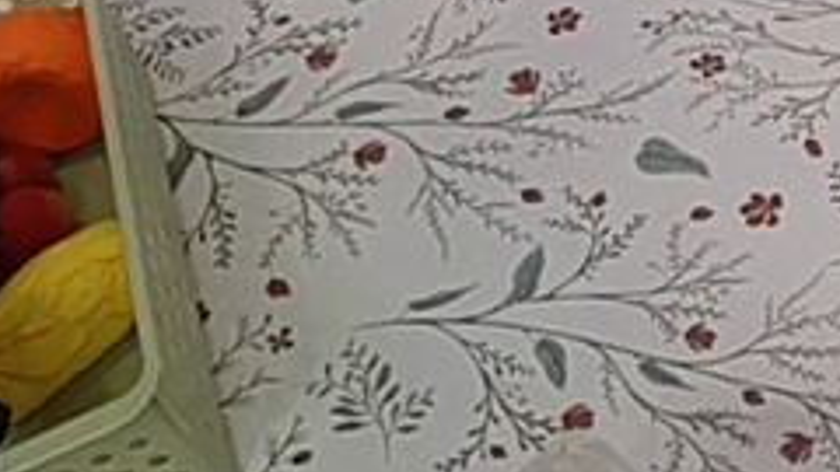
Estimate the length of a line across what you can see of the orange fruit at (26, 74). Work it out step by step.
True size ≈ 6.4 cm
Edge pixels: (26, 12), (26, 145)
Apparent size = 145 - 12 = 133 px
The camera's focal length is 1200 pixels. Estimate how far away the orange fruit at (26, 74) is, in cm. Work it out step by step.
Distance from the camera = focal length · true size / apparent size = 1200 · 6.4 / 133 = 57.7 cm
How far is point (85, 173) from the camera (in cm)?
56.8
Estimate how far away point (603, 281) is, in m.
0.432
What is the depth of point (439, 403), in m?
0.434
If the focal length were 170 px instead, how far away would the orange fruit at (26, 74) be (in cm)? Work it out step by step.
Distance from the camera = focal length · true size / apparent size = 170 · 6.4 / 133 = 8.2 cm
